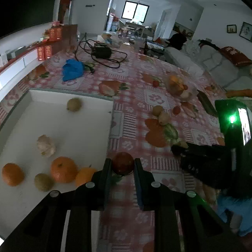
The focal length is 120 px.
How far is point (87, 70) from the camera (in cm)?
34.2
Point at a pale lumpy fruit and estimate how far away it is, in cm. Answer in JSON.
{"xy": [46, 145], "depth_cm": 14.9}
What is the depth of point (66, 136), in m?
0.192
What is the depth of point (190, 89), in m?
0.372
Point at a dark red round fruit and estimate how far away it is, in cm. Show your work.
Position in the image: (123, 163)
Edges: (123, 151), (123, 176)
Apparent span = 176 − 151 = 25 px
Real span ≈ 2.4 cm
Distance from the camera = focal length × real span / apparent span = 120 × 2.4 / 25 = 11.5 cm
